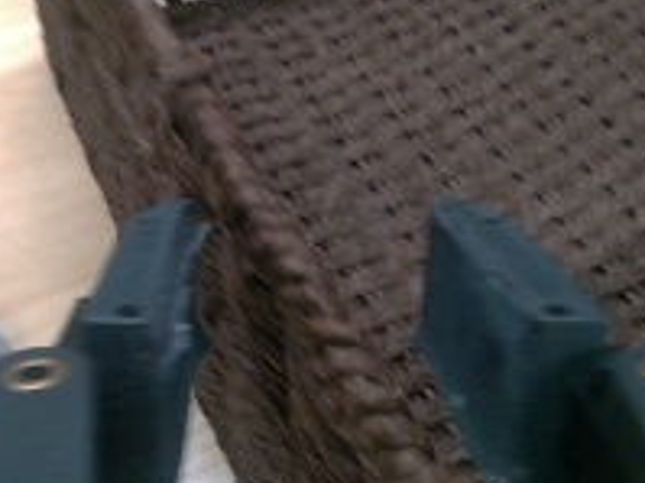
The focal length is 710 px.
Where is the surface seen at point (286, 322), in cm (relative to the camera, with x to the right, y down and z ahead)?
(-0.5, 1.1, 9.3)

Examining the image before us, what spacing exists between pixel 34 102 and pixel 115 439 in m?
0.23

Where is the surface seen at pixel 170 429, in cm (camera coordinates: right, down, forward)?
(-1.7, 2.1, 7.9)

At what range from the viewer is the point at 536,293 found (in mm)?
82

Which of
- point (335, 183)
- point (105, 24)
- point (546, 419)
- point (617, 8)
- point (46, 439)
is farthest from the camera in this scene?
point (617, 8)

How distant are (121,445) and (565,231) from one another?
199 mm

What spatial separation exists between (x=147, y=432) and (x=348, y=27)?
24.9 centimetres

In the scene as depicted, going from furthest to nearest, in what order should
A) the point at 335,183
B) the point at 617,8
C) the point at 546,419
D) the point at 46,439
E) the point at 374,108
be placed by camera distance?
1. the point at 617,8
2. the point at 374,108
3. the point at 335,183
4. the point at 546,419
5. the point at 46,439

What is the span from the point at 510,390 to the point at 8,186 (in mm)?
215

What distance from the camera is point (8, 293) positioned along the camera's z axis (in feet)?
0.72

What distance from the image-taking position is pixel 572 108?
27.9cm

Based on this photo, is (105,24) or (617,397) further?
(105,24)

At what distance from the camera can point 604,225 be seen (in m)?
0.25

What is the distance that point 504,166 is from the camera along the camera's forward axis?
0.26m

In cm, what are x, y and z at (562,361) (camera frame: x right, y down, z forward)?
(2.5, 1.3, 7.8)

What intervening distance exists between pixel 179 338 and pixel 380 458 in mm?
26

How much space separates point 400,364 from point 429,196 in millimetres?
65

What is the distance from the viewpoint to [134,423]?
0.07 m

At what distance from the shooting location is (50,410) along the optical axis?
0.203 feet

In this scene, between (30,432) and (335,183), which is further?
(335,183)

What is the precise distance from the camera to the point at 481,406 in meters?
0.09

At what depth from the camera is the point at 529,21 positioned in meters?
0.31

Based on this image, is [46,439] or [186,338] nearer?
[46,439]
